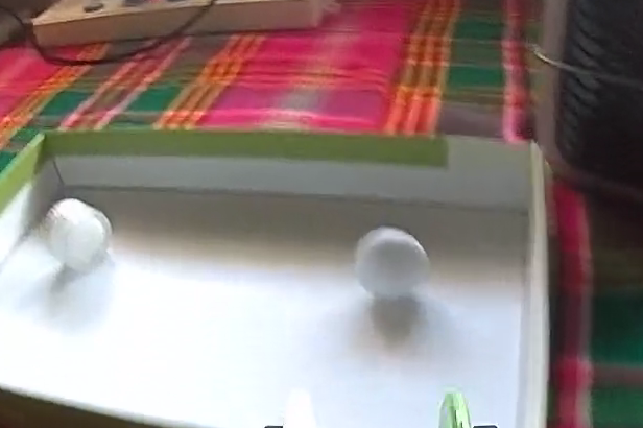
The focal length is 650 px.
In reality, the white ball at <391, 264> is 1.0in wide.
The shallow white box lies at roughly 9.6in from the camera.
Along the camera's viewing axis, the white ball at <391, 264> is 8.9in out.
